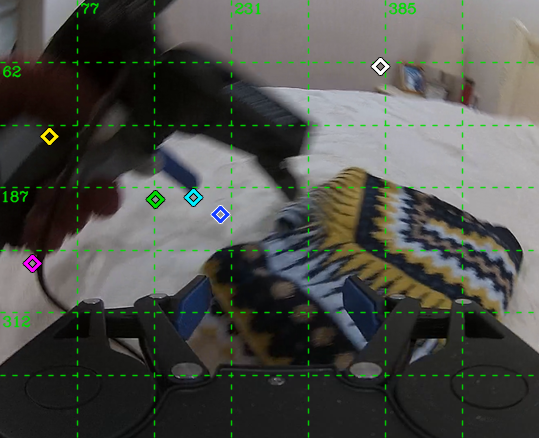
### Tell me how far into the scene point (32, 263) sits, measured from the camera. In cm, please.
22.3 cm

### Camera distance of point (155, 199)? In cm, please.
30.8 cm

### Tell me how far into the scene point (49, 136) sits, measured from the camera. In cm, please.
11.3 cm

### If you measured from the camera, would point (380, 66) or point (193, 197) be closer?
Point (193, 197)

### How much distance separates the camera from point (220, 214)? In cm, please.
29.8 cm

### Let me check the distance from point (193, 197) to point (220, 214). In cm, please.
4.1 cm

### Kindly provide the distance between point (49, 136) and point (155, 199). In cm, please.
19.7 cm

